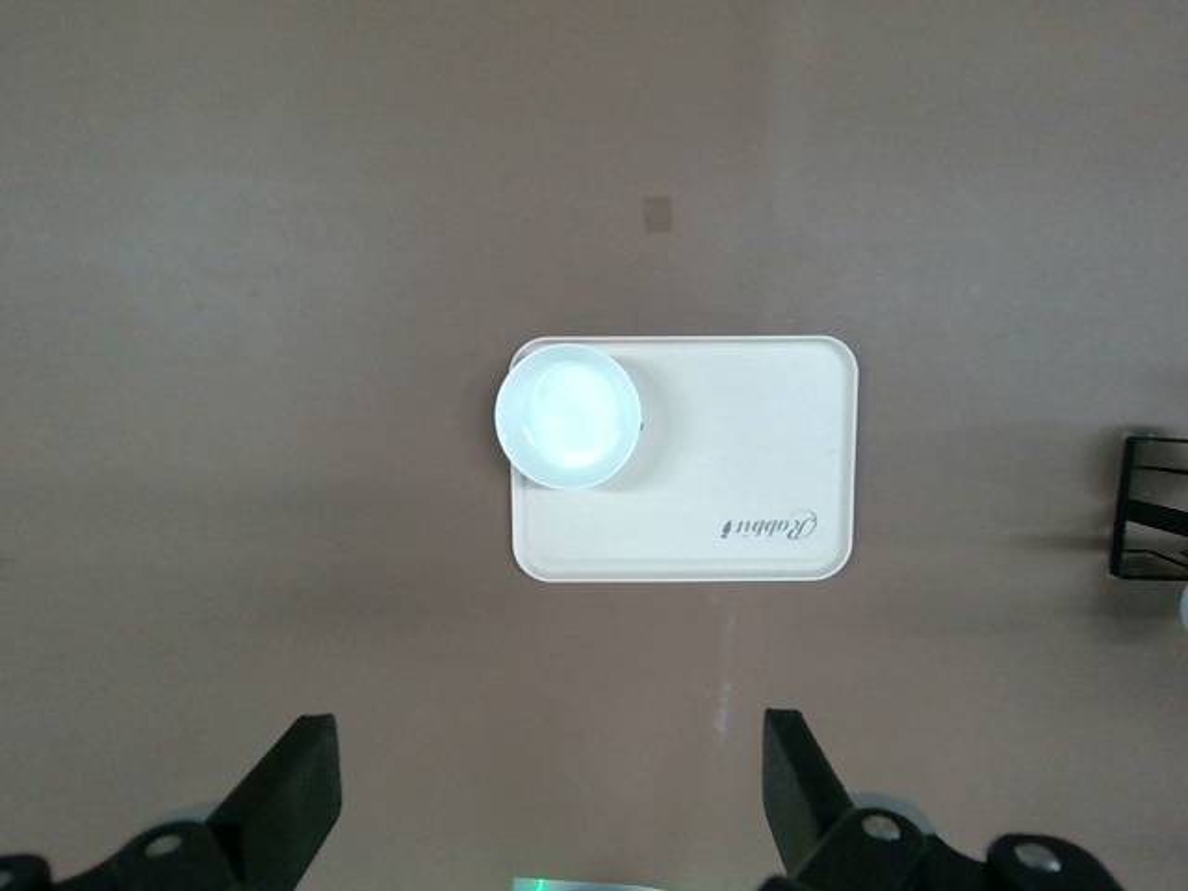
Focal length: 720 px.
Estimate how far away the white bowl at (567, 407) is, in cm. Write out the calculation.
Real size: about 12.1 cm
Edge pixels: (568, 344), (568, 489)
Apparent size = 489 - 344 = 145 px
Depth = focal length * real size / apparent size = 720 * 12.1 / 145 = 60.1 cm
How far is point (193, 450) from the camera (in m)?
0.65
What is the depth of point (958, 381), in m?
0.64
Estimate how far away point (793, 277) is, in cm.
62.8
